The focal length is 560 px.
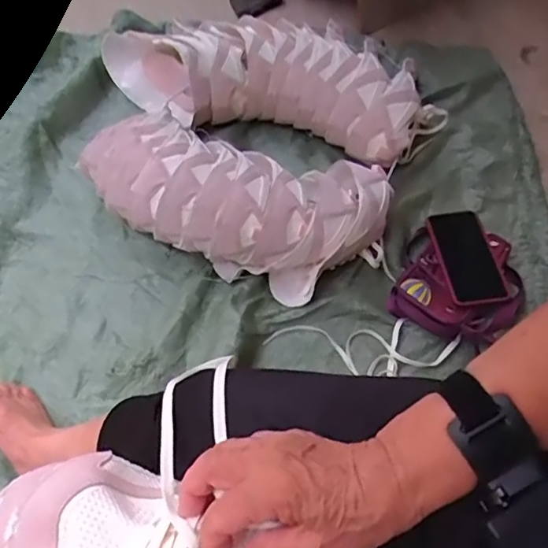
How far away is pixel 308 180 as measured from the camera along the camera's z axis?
82.2 centimetres

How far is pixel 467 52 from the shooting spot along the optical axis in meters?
1.013

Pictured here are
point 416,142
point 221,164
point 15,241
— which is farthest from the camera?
point 416,142

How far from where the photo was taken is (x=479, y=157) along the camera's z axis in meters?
0.952

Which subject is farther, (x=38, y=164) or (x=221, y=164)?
(x=38, y=164)

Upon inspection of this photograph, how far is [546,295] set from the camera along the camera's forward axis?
2.743 feet

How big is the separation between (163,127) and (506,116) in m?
0.663

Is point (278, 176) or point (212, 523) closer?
point (212, 523)

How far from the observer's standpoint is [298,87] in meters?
0.916

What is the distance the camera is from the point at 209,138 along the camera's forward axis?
2.816 ft

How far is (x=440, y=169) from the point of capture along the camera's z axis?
0.996 m

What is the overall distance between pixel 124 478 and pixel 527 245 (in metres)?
0.732

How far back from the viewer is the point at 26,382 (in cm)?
77.3

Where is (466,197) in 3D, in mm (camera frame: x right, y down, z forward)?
(327, -130, 949)

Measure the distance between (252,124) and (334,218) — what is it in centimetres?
31.3

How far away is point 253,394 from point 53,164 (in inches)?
27.41

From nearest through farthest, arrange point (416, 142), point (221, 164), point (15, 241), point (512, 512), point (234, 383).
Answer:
point (512, 512) < point (234, 383) < point (221, 164) < point (15, 241) < point (416, 142)

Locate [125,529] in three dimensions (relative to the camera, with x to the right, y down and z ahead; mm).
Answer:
(-89, 154, 336)

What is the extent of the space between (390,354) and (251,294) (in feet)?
0.706

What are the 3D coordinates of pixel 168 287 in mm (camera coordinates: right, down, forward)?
(-157, 21, 836)

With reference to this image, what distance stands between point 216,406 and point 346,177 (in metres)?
0.506

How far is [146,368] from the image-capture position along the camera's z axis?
29.96 inches
